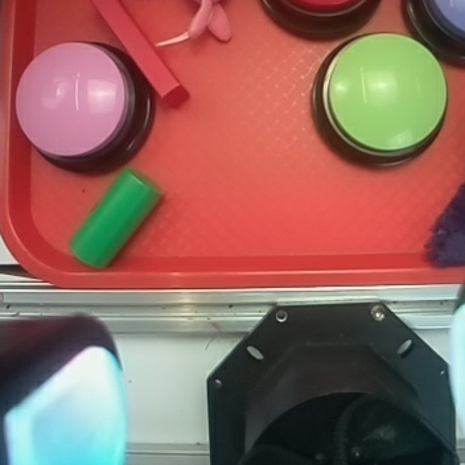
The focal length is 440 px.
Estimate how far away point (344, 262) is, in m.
0.287
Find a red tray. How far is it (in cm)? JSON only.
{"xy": [274, 200], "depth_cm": 29.2}
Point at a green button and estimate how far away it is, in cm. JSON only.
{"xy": [387, 94], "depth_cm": 26.3}
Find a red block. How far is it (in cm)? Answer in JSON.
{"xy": [136, 41], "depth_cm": 26.7}
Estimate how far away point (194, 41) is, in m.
0.297
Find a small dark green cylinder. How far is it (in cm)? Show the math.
Pixel: (116, 217)
Endpoints: (83, 262), (146, 179)
Apparent size = √((146 − 83)² + (262 − 179)²) = 104 px
True size ≈ 6.6 cm
Distance from the camera = focal length × true size / apparent size = 440 × 6.6 / 104 = 27.9 cm
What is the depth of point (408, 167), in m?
0.295
